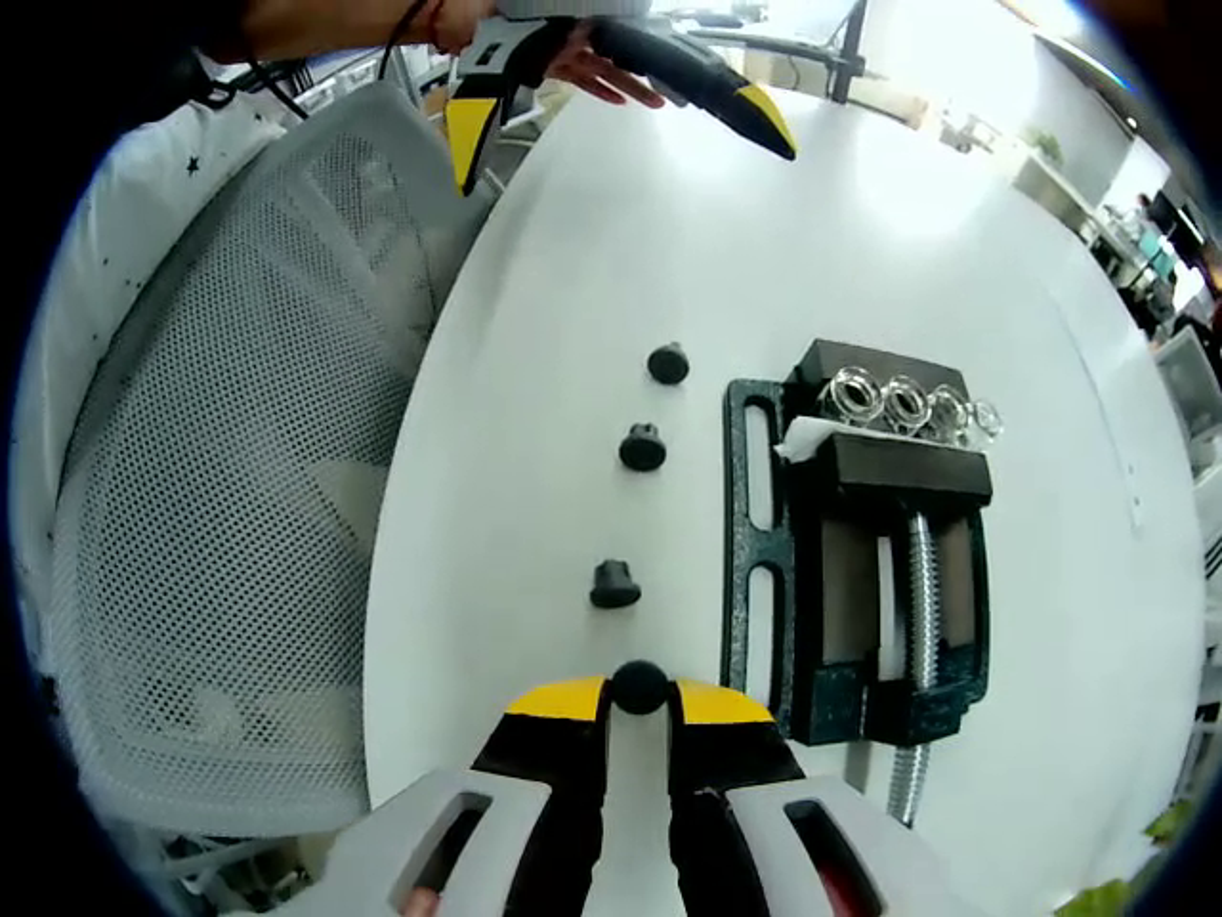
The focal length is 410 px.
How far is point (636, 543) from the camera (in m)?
0.16
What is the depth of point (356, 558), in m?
0.17
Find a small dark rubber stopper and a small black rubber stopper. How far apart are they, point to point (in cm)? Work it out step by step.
Small dark rubber stopper: at (613, 591), depth ≈ 13.8 cm
Small black rubber stopper: at (638, 682), depth ≈ 11.6 cm
Gap across the image ≈ 2.6 cm
Depth gap = 13.8 - 11.6 = 2.2 cm
Straight-line distance = sqrt(gap across the image^2 + depth gap^2) = sqrt(2.6^2 + 2.2^2) = 3.4 cm
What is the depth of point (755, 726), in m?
0.08
